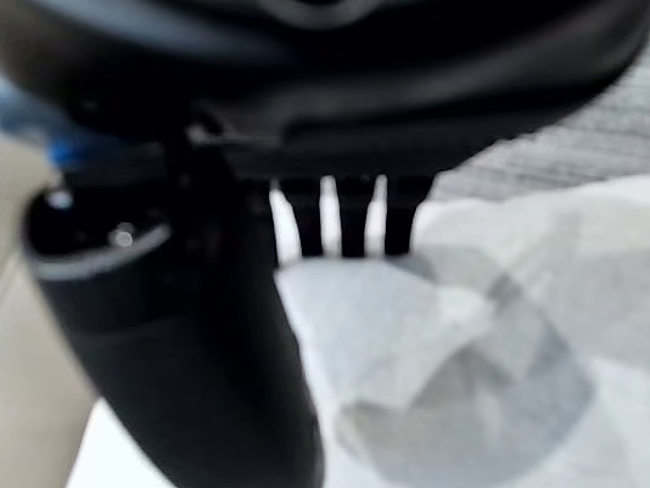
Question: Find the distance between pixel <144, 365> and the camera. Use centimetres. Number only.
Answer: 7.1

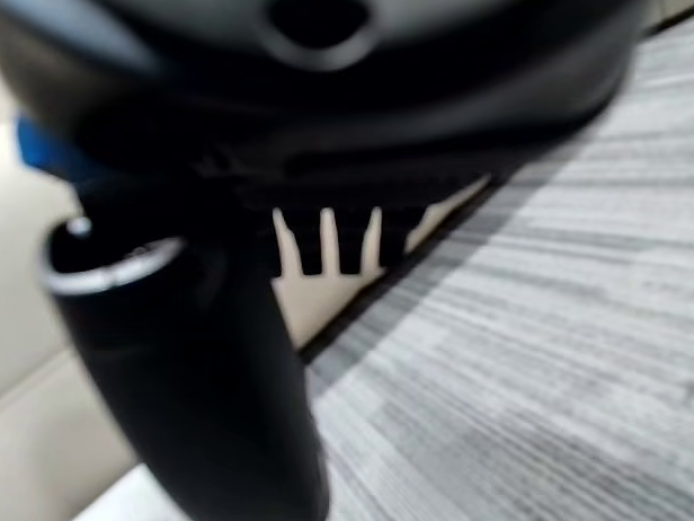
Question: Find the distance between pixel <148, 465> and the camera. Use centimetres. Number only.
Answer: 7.9

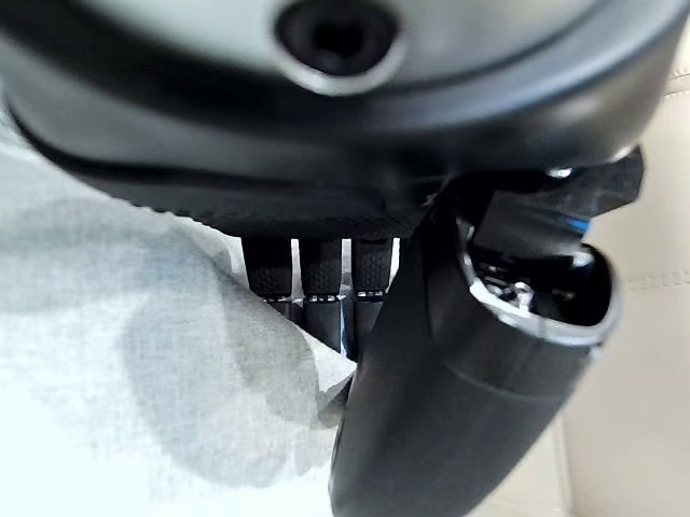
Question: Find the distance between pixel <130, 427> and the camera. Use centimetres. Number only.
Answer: 11.1

